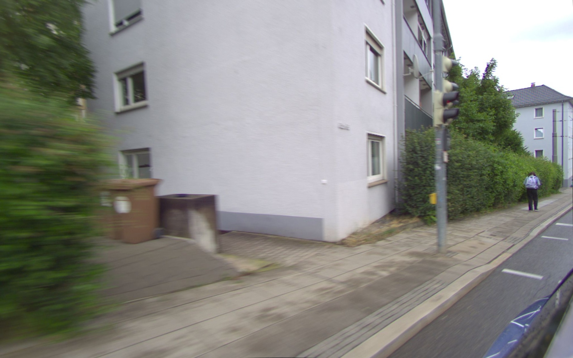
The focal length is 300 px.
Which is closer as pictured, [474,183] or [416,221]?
[416,221]

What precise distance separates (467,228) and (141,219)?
8.01 metres

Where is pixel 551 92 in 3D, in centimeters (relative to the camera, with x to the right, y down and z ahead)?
(4214, -1248, 4641)

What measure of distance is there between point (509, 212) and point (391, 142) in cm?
590

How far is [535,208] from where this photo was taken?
13.5m

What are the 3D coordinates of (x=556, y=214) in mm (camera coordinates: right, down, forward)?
(10398, 1407, 11266)

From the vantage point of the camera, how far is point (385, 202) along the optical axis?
9.41m

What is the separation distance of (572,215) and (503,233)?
293 inches

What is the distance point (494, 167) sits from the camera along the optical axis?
11.9 metres

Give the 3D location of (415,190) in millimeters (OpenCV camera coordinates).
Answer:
(3916, 415, 8716)

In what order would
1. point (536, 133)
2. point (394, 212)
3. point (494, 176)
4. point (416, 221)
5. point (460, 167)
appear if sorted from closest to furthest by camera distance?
point (416, 221) → point (460, 167) → point (394, 212) → point (494, 176) → point (536, 133)

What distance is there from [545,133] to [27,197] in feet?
203

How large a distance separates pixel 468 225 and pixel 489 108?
10.9m

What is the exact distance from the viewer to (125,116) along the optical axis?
10.6 metres

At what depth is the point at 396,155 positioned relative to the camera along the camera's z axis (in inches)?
416

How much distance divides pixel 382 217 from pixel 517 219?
4.79 m

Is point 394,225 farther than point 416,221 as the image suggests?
No

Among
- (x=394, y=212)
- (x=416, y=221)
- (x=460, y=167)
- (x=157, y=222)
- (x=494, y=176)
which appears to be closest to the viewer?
(x=157, y=222)

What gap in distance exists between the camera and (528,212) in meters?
11.9

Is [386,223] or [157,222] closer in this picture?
[157,222]

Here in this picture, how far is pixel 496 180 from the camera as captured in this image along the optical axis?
11.9 m

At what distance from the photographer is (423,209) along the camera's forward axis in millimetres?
8577

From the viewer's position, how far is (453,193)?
919cm
